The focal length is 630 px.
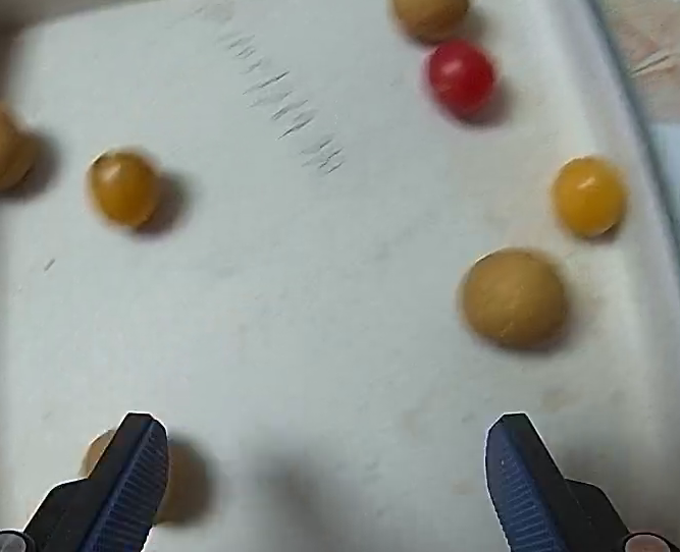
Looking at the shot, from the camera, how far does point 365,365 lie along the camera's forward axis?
16.4 cm

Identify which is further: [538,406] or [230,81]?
[230,81]

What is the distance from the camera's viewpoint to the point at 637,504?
0.15m

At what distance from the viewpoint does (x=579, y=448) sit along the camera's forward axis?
6.19 inches

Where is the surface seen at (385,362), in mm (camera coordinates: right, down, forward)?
(12, 23, 164)

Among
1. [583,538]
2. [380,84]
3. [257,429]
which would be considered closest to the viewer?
[583,538]

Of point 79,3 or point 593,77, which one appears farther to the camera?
point 79,3

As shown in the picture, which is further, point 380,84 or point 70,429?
point 380,84

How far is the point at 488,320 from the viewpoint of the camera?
15.0 cm

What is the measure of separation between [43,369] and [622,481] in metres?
0.17

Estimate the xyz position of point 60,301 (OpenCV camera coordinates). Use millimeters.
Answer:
(-81, 8, 170)

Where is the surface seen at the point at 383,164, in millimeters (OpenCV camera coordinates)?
(13, -33, 182)

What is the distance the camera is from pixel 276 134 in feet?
0.61

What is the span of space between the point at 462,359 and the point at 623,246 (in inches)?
2.34

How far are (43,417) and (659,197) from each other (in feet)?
0.58

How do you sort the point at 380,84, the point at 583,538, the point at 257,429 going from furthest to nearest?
1. the point at 380,84
2. the point at 257,429
3. the point at 583,538

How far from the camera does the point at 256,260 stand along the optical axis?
173 millimetres

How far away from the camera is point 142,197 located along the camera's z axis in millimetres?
164

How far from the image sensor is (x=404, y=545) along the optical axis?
150 millimetres

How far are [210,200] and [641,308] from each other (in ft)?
0.42

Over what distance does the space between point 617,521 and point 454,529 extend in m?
0.07

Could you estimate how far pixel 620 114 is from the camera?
0.534 ft

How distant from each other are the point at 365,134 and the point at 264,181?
0.03m
